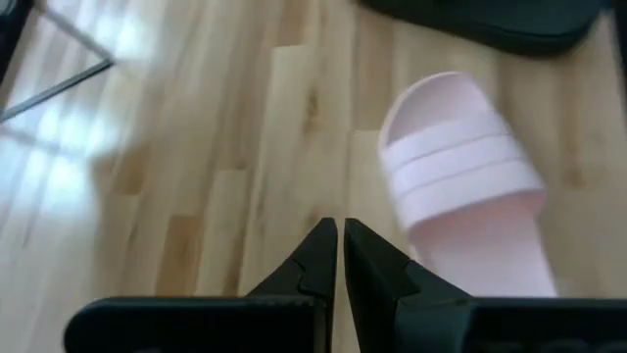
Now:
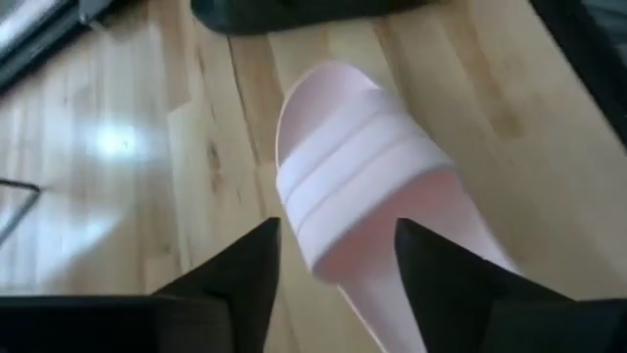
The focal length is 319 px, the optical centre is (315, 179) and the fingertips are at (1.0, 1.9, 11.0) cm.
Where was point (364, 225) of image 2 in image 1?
[451, 215]
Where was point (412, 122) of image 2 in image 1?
[523, 149]
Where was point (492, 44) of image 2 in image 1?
[584, 115]
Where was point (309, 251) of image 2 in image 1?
[409, 215]
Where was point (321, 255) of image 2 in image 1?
[418, 222]
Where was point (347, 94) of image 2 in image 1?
[466, 106]
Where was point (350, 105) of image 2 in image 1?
[471, 117]
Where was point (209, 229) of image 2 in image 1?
[290, 163]
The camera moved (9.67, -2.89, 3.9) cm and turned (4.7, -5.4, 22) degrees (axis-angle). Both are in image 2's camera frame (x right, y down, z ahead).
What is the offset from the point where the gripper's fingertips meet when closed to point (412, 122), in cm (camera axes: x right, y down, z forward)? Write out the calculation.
Match in image 1: (523, 149)
Lens distortion: small
Corrected for the turn = (523, 149) rotated by (-4.7, 5.4, -22) degrees = (541, 88)
Disparity in x = 541 − 412 = 129 px
Pixels from centre = 541 − 315 = 226 px
Depth = (focal length × move right − pixels from centre × move ahead) / disparity = (319 × 9.67 − 226 × 3.9) / 129 = (3084.73 − 881.4) / 129 = 2203.33 / 129 = 17.1 cm
Right of the camera = (x − centre x) × depth / focal length = (412 − 315) × 17.1 / 319 = 5.2 cm
Down from the camera = (y − centre y) × depth / focal length = (122 − 179) × 17.1 / 319 = -3.1 cm
Offset = (right, down, depth) − fingertips = (5.2, -3.1, 17.1) − (1.0, 1.9, 11.0) = (4.2, -5.0, 6.1) cm
Would closing now pinch that exact spot? no
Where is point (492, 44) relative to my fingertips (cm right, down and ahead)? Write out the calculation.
Match in image 1: (584, 115)
Lens distortion: small
Corrected for the turn = (584, 115) rotated by (-4.7, 5.4, -22) degrees = (588, 30)
Disparity in x = 588 − 492 = 96 px
Pixels from centre = 588 − 315 = 273 px
Depth = (focal length × move right − pixels from centre × move ahead) / disparity = (319 × 9.67 − 273 × 3.9) / 96 = (3084.73 − 1064.7) / 96 = 2020.03 / 96 = 21.0 cm
Right of the camera ≈ 11.8 cm
Down from the camera ≈ -9.0 cm
Offset = (right, down, depth) − fingertips = (11.8, -9.0, 21.0) − (1.0, 1.9, 11.0) = (10.8, -10.9, 10.0) cm
Would closing now pinch that exact spot? no
